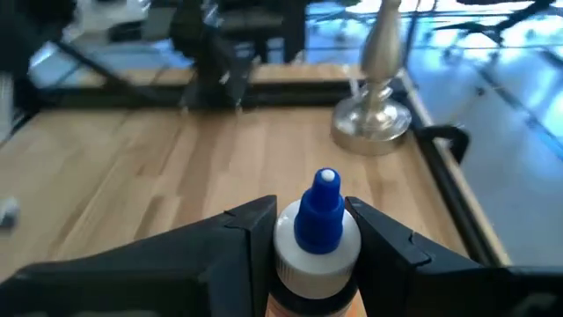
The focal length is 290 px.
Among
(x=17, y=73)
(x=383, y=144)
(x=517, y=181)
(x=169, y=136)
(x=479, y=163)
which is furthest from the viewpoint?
(x=479, y=163)

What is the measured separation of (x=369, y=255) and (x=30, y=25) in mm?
272

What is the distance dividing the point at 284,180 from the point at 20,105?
21.09 inches

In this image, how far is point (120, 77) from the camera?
0.541 meters

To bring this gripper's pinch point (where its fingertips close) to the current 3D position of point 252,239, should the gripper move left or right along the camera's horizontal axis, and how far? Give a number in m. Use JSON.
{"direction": "left", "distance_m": 0.019}

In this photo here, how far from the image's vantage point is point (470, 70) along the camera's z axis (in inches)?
93.41

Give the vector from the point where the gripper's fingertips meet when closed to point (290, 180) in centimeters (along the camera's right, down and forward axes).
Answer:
(-0.5, 1.0, 31.2)

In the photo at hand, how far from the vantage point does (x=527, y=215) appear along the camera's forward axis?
1.352 metres

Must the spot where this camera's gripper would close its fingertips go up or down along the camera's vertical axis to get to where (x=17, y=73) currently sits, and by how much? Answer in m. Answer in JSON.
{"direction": "up", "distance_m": 0.079}

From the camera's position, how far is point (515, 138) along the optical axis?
1748 millimetres

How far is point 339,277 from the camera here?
0.261ft

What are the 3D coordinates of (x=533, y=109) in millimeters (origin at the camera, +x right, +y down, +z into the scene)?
(1704, -351, 1955)

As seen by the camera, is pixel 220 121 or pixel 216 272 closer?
pixel 216 272

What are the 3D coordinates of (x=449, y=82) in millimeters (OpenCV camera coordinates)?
(1291, -621, 2259)

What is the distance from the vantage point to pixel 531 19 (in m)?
2.435

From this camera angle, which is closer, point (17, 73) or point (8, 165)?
point (17, 73)

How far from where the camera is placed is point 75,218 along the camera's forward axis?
383 millimetres

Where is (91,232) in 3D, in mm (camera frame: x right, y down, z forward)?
(-252, 94, 366)

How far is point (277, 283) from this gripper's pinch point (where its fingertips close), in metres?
0.032

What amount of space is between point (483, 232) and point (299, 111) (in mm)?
348

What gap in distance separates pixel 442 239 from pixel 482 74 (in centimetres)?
256.9

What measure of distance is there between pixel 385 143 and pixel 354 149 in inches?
1.86

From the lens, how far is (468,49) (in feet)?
8.736

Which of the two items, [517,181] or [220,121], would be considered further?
[517,181]

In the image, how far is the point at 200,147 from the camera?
481 mm

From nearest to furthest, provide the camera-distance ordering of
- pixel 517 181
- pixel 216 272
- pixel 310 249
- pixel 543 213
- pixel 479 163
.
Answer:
pixel 216 272 < pixel 310 249 < pixel 543 213 < pixel 517 181 < pixel 479 163

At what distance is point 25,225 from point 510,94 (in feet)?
8.880
